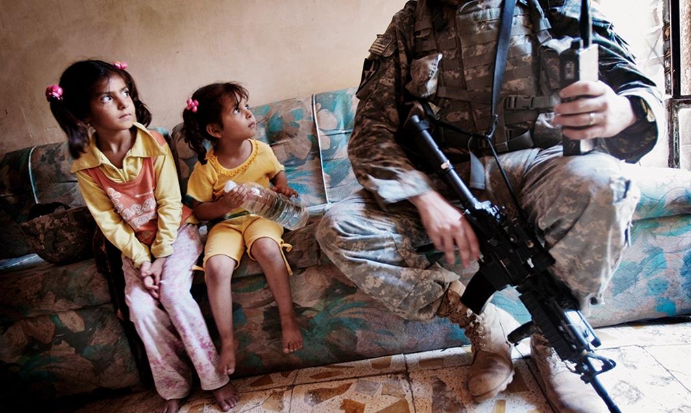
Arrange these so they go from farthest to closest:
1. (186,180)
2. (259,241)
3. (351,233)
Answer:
(186,180) → (259,241) → (351,233)

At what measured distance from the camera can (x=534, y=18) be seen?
102 centimetres

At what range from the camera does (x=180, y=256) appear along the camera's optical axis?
1255 mm

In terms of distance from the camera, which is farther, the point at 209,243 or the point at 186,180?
the point at 186,180

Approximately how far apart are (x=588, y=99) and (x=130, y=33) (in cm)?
240

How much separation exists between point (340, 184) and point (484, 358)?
1048mm

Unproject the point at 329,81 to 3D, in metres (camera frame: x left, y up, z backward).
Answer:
(0.09, 0.72, -2.12)

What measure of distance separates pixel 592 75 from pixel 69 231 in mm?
1695

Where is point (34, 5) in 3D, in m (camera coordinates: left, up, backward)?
(1.89, 1.22, -2.24)

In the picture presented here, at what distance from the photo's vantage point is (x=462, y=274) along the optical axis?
116 centimetres

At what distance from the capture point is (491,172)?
40.2 inches

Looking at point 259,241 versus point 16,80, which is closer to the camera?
point 259,241

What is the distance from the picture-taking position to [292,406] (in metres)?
1.12

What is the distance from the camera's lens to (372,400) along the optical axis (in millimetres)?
1073

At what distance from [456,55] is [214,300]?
107 centimetres

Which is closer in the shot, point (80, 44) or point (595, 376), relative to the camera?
point (595, 376)

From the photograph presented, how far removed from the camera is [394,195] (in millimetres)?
994

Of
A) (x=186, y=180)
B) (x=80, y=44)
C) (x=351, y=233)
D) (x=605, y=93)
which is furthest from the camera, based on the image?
(x=80, y=44)

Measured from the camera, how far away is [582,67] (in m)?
0.75

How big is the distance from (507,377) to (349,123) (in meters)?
1.28

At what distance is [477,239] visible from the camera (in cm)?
88

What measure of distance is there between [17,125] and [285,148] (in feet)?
6.23

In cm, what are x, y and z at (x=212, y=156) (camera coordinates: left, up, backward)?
(53, 20, -146)
